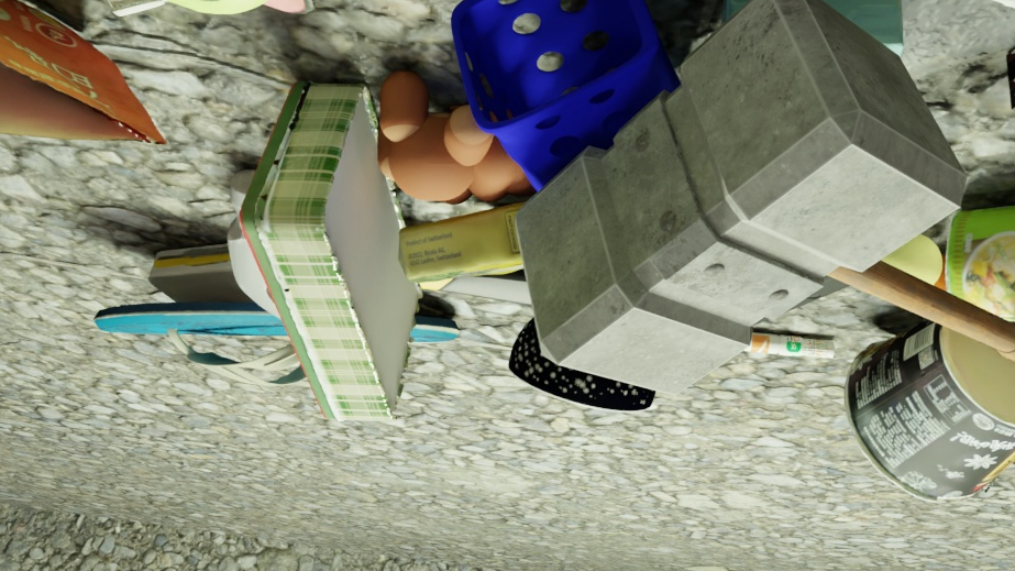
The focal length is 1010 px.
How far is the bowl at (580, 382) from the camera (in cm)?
80.6
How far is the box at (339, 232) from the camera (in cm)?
61.2
